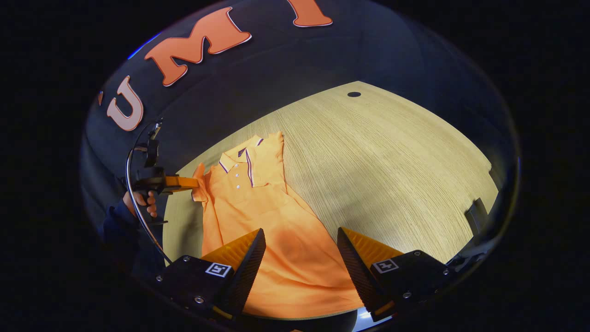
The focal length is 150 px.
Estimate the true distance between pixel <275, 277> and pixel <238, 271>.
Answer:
That's roughly 177 millimeters.
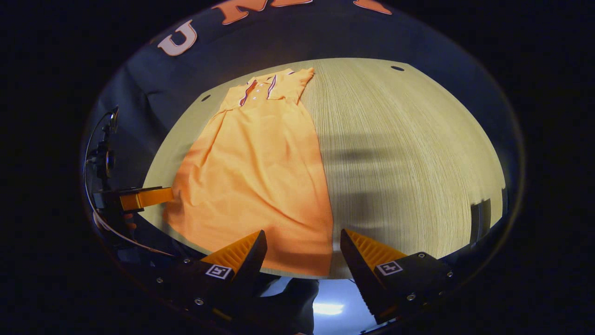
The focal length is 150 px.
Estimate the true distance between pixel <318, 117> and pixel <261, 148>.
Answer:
That's roughly 120 millimeters.
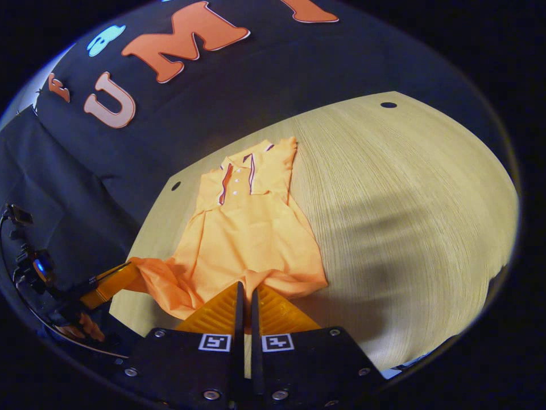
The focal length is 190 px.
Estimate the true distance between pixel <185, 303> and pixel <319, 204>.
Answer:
That's roughly 264 millimeters.
